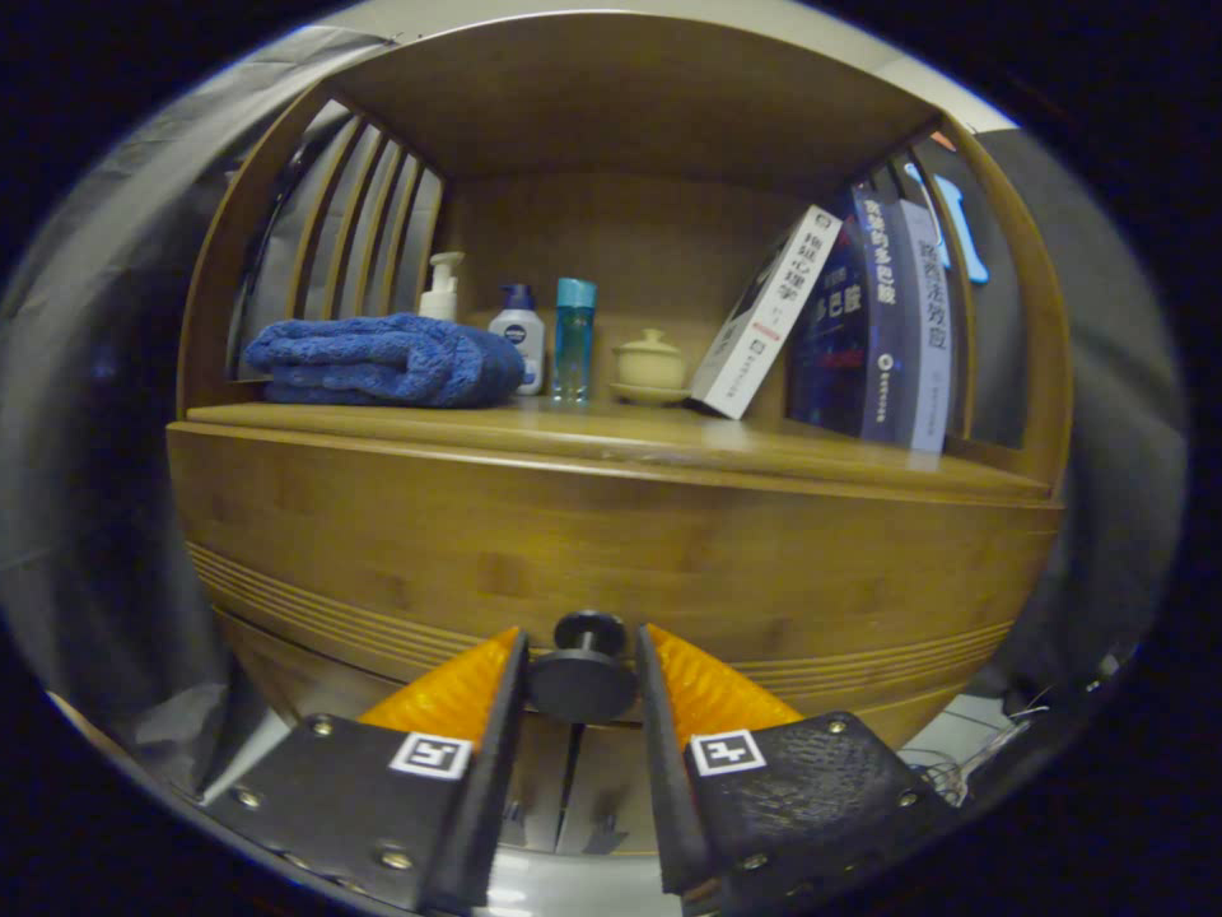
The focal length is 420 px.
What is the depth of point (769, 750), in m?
0.06
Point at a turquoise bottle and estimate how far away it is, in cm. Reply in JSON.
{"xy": [574, 338], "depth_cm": 38.8}
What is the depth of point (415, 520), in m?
0.14
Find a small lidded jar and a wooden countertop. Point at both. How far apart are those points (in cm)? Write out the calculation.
Small lidded jar: pixel (649, 363), depth ≈ 36.4 cm
Wooden countertop: pixel (656, 440), depth ≈ 14.9 cm
Difference across the image ≈ 10.6 cm
Depth difference = 36.4 − 14.9 = 21.5 cm
Straight-line distance = √(difference across the image² + depth difference²) = √(10.6² + 21.5²) = 24.0 cm
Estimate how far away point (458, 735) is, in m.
0.07
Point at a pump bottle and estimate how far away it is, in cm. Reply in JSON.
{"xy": [441, 287], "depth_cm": 39.0}
